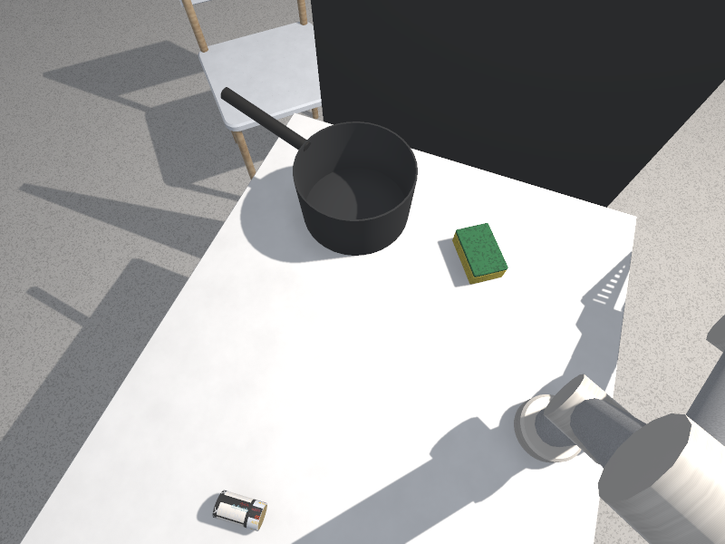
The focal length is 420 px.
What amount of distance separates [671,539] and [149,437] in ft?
2.007

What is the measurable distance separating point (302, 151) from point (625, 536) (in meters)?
1.445

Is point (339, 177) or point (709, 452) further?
point (339, 177)

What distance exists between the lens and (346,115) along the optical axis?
40.61 inches

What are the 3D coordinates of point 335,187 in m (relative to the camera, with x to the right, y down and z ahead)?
(-0.050, -0.160, 0.788)

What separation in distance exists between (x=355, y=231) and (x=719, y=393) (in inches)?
18.36

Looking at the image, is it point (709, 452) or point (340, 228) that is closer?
point (709, 452)

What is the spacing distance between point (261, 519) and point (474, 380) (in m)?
0.352

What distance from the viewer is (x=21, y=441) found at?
136.3 centimetres

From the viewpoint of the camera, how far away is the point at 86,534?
1.800ft

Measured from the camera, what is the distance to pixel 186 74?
2109 mm

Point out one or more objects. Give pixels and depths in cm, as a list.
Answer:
- pot (347, 180): 79.5 cm
- sponge (479, 253): 69.3 cm
- battery (240, 510): 53.2 cm

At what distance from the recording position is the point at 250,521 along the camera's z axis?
52.8 centimetres

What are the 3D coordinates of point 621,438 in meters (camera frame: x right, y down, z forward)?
(0.191, 0.123, 0.310)

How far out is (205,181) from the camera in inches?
71.64

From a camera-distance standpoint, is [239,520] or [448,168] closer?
[239,520]

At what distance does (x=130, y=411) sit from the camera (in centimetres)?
61.6

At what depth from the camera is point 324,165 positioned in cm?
77.5
